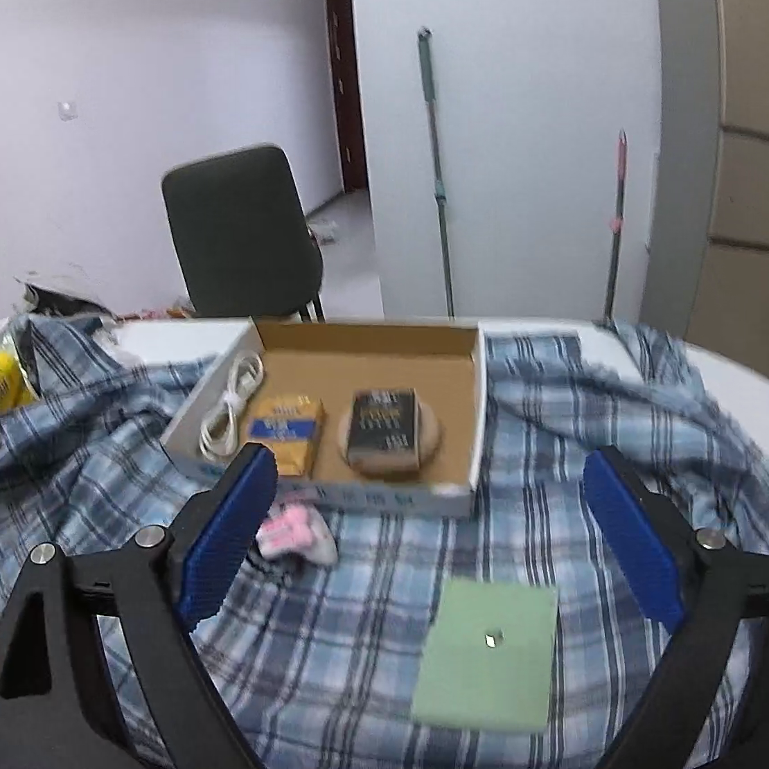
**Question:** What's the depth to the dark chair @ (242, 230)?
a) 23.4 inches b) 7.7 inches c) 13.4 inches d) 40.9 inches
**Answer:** d)

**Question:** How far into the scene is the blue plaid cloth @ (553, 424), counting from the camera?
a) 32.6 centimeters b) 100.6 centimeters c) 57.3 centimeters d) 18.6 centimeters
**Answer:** a)

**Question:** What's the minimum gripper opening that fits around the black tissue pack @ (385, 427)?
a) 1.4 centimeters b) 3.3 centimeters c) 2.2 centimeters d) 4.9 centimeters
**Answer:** d)

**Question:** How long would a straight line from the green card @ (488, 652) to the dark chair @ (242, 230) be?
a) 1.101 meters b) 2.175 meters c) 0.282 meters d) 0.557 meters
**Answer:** a)

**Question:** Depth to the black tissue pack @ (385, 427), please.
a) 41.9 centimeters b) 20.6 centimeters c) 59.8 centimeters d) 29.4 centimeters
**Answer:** d)

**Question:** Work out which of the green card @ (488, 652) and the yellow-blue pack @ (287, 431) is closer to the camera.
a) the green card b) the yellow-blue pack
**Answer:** a)

